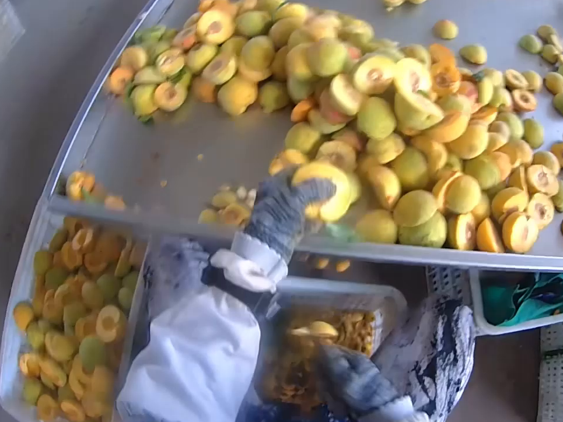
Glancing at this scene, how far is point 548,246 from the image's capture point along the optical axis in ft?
1.65

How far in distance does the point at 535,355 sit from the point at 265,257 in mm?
882

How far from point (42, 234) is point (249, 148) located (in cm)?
62.9

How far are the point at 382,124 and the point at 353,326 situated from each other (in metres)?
0.48

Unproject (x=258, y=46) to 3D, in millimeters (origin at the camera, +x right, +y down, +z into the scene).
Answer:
(-48, -281, 574)

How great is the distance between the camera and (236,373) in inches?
12.97

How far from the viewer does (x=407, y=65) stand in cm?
48.8

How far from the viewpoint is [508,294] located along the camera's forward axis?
54.8cm

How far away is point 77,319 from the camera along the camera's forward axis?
2.113 ft

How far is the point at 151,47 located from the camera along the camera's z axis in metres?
0.66

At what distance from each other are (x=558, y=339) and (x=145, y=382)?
955mm

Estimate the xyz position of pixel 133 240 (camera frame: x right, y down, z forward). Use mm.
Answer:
(-336, 67, 756)

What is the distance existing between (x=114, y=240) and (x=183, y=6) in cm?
62.4

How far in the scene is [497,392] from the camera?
0.74 m

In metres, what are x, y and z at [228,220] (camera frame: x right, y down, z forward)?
(-0.079, 0.014, 0.530)

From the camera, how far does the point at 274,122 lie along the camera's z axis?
61.8 centimetres

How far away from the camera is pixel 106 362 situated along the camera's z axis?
1.987 feet
